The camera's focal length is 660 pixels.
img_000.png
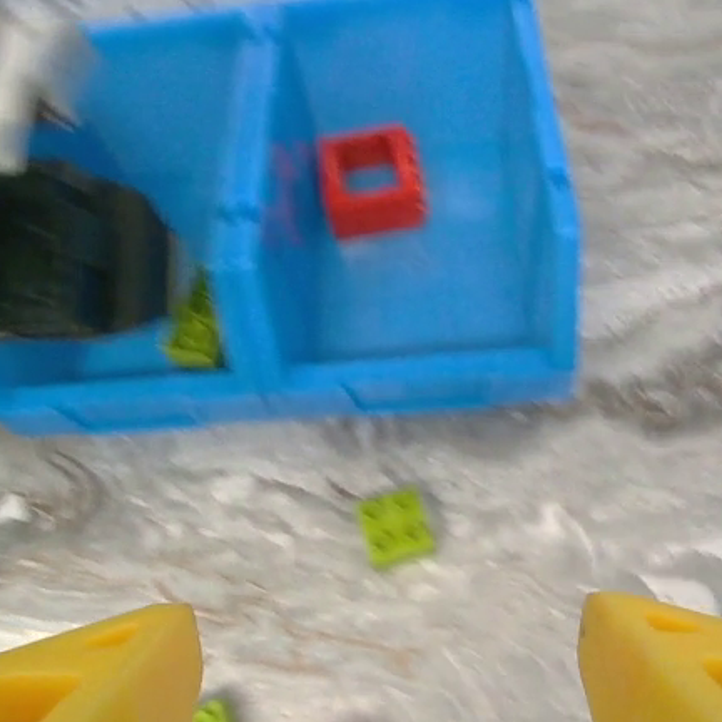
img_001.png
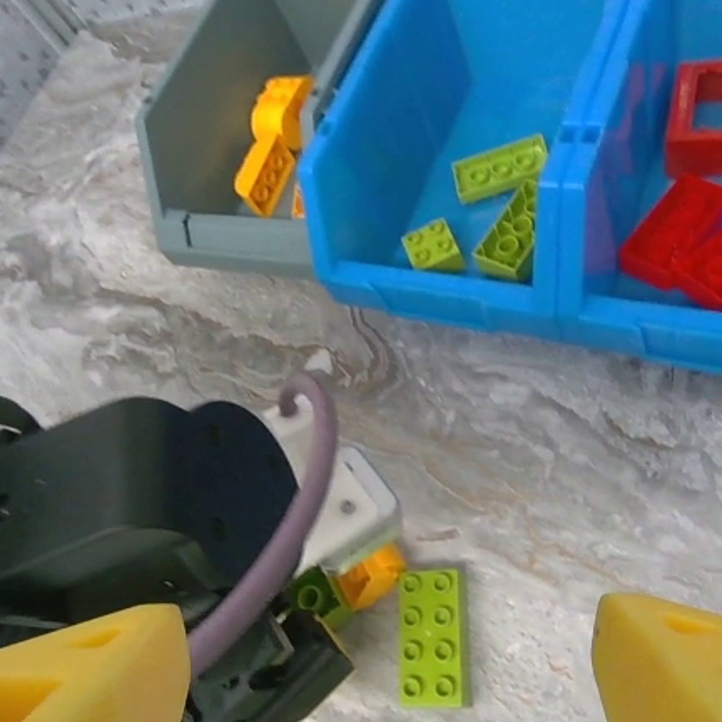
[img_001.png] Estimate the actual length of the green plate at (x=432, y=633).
6.4 cm

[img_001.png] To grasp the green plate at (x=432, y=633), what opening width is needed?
3.4 cm

